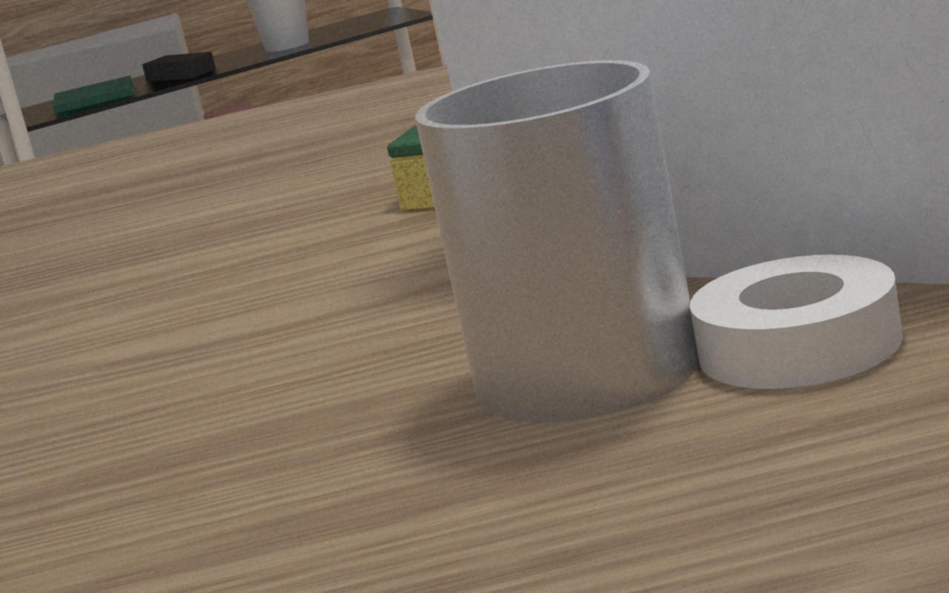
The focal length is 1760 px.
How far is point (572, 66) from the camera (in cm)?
55.6
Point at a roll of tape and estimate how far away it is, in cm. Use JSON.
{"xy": [801, 333], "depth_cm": 50.8}
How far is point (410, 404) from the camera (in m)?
0.564
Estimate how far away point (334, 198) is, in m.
0.840
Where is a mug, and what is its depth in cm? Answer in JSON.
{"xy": [560, 239], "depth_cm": 50.6}
